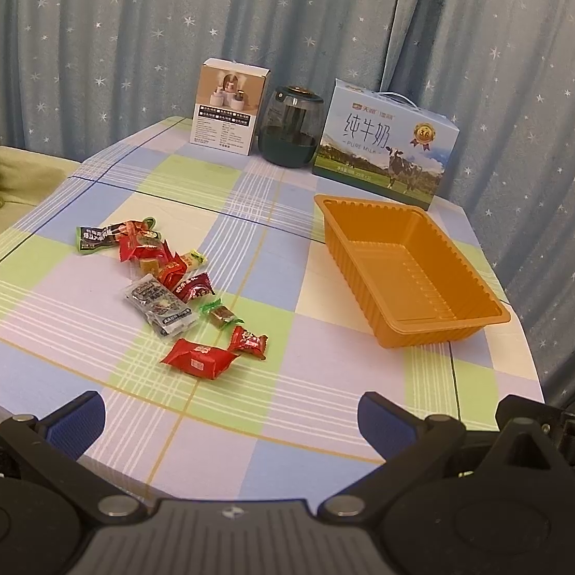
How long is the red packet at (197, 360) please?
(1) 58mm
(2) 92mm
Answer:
(1) 58mm
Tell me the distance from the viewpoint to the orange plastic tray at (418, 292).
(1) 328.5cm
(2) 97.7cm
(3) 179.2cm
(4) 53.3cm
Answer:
(4) 53.3cm
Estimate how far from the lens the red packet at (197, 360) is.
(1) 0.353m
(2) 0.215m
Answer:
(1) 0.353m
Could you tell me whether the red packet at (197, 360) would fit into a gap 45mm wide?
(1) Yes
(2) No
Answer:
(1) Yes
